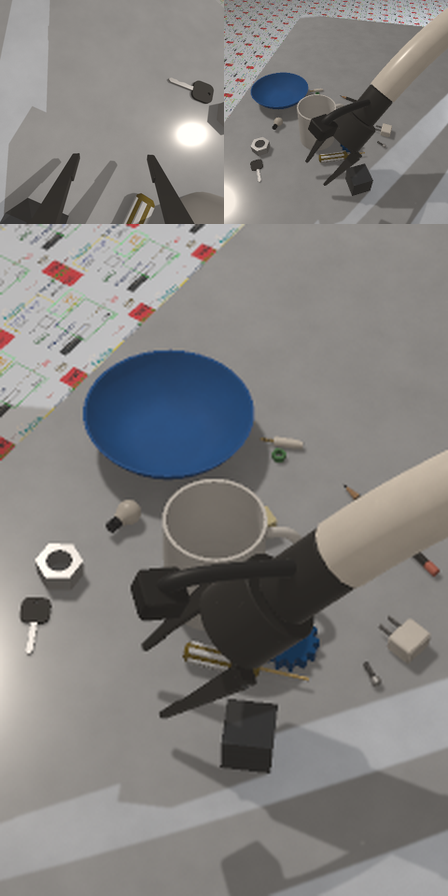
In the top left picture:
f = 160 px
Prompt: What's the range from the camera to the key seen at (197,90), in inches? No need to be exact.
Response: 8 inches

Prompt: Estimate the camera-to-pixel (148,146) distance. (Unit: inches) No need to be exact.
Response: 7 inches

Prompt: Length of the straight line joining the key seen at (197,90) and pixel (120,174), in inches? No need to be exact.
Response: 6 inches

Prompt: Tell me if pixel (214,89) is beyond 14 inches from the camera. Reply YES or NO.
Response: NO

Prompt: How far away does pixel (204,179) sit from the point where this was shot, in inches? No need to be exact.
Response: 7 inches

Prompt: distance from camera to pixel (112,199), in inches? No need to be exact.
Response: 6 inches

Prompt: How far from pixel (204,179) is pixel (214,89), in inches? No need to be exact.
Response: 5 inches

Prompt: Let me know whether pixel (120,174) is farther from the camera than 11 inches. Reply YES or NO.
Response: NO

